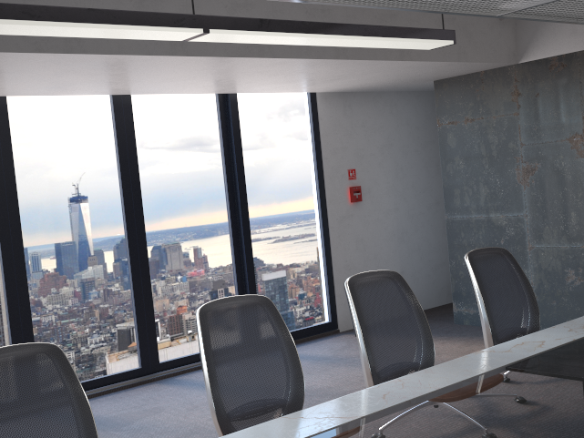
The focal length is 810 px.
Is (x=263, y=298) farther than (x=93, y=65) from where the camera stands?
No

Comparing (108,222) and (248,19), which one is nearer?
(248,19)

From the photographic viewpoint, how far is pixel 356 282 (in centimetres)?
402

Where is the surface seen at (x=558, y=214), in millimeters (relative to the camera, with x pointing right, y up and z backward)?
(2432, 40, -7514)

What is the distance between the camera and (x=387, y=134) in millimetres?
9224

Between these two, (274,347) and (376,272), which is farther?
(376,272)

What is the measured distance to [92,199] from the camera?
22.7ft

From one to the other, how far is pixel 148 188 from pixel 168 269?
0.78 m

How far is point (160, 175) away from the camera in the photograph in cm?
737

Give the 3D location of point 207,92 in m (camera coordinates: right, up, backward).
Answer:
(-0.77, 1.16, -7.35)

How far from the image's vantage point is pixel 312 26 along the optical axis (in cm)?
455

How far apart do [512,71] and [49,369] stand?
5969 mm

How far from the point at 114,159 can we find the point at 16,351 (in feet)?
14.2

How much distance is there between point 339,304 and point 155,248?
2.31m

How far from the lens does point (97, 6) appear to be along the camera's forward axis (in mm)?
4844

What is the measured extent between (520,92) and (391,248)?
238 centimetres

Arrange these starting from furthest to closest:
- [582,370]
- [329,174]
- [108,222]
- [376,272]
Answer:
[329,174] > [108,222] > [376,272] > [582,370]

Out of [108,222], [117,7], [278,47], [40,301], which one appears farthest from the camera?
[108,222]

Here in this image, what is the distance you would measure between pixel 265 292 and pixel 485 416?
518cm

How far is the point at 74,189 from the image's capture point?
22.3 ft

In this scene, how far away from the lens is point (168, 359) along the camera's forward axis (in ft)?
24.2

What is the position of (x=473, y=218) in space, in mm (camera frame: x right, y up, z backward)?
(1819, 8, -8231)

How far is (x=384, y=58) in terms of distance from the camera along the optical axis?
6491 millimetres
